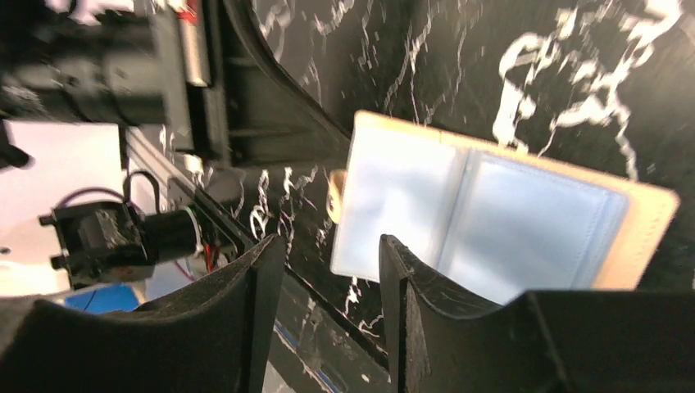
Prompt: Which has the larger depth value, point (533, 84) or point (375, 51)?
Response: point (375, 51)

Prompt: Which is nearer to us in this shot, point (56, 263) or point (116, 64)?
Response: point (116, 64)

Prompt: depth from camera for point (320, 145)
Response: 22.0 cm

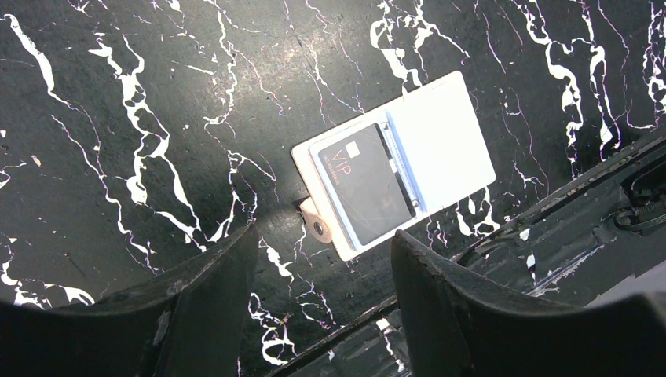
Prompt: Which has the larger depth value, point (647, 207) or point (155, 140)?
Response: point (647, 207)

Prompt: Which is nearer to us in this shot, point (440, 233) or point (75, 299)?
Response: point (75, 299)

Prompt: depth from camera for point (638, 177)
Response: 35.1 cm

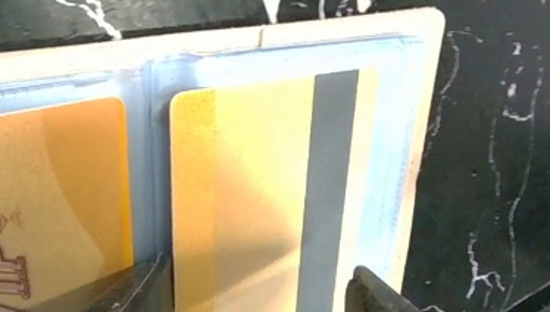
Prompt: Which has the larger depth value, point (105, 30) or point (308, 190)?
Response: point (308, 190)

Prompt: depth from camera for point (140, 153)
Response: 13.2 cm

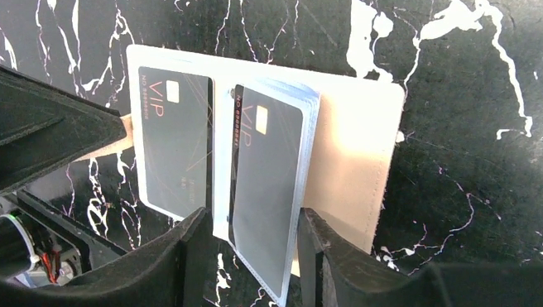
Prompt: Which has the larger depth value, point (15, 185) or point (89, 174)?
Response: point (89, 174)

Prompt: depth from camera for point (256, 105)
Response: 16.0 cm

